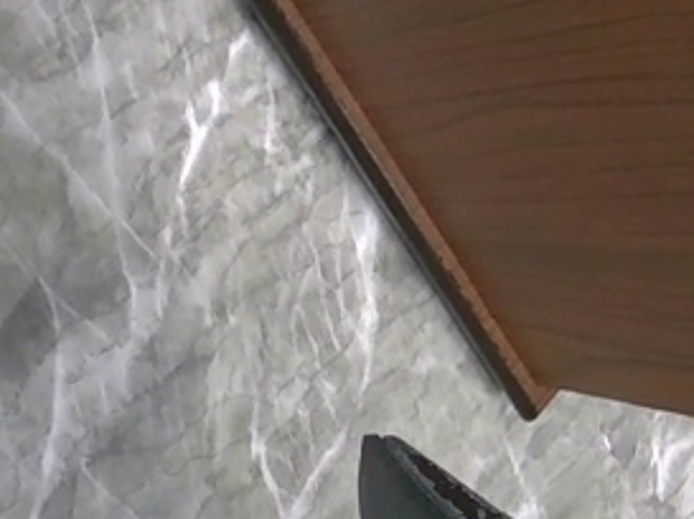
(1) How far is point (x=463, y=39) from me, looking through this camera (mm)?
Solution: 213mm.
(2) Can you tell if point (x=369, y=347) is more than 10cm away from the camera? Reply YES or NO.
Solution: YES.
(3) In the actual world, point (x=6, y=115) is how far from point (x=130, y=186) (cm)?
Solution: 3.4cm.
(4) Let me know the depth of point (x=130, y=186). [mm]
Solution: 233mm.
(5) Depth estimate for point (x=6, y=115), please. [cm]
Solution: 21.5cm.
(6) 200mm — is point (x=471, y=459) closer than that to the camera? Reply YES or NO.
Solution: NO.
